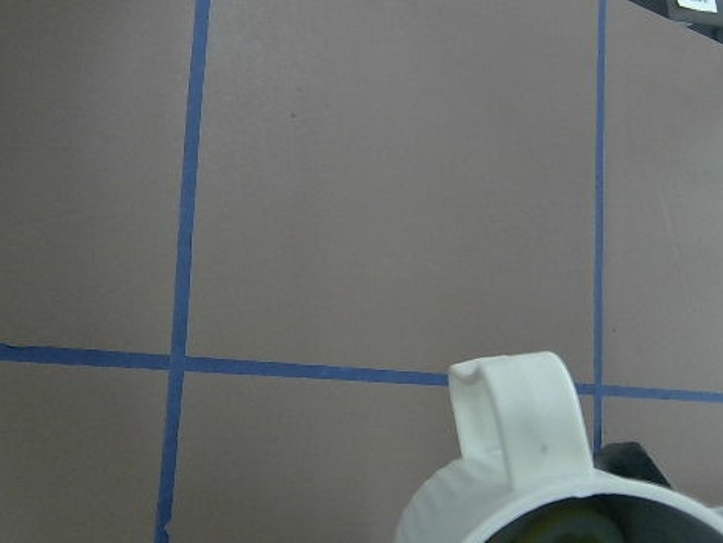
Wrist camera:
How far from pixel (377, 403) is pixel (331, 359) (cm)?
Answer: 5.1
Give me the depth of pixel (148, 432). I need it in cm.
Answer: 45.4
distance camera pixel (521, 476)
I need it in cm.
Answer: 20.2
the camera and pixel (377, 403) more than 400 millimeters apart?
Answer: Yes.
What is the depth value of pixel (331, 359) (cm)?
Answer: 52.7
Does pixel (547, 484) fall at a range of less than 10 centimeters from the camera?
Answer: No.
